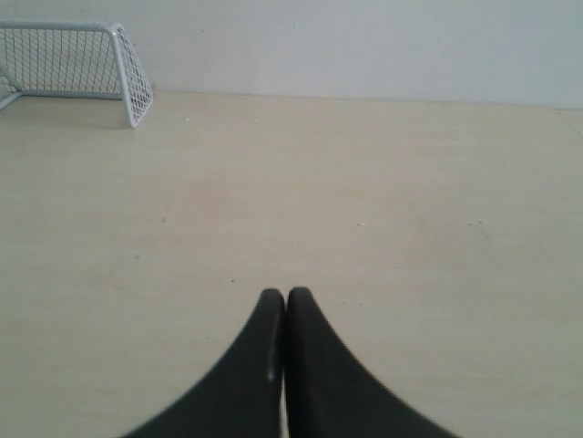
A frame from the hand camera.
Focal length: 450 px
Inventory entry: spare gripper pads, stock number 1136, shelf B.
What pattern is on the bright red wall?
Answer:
The wall is plain and whitish, not red.
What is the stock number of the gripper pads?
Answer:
The stock number of the gripper pads is 1136.
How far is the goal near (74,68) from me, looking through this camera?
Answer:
About 62.8cm.
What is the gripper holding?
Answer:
Nothing, it's empty.
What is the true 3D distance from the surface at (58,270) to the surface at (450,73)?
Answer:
About 55.1cm.
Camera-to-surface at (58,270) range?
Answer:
About 37.0cm.
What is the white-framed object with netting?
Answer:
It is a small toy soccer goal.
